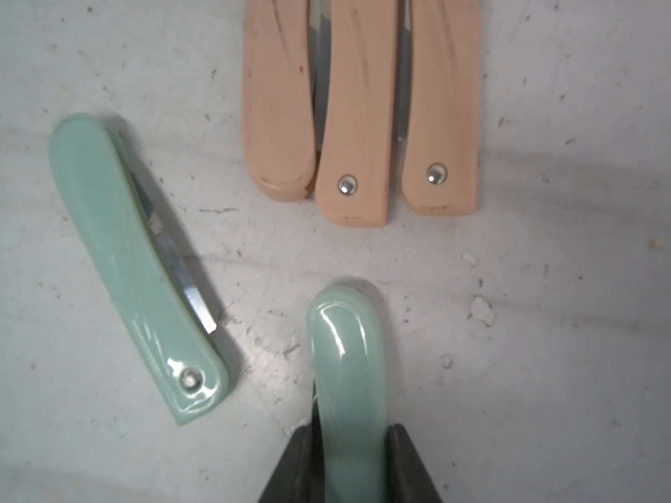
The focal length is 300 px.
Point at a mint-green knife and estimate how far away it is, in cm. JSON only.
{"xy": [150, 285], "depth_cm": 9.3}
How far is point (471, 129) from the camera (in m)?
0.08
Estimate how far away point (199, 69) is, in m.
0.10
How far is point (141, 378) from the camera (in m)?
0.10
